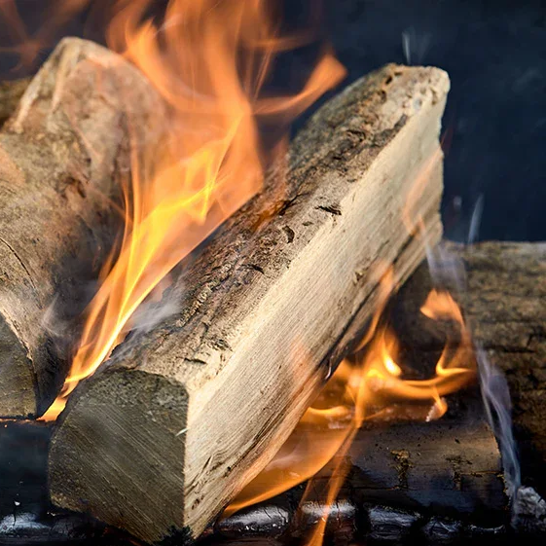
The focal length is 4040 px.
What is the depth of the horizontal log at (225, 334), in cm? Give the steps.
Edges: (446, 73), (72, 511)
Actual span ≈ 29.0 cm
Span in pixels = √((446 − 72)² + (511 − 73)²) = 576 px
Depth = focal length × actual span / span in pixels = 4040 × 29.0 / 576 = 203.4 cm
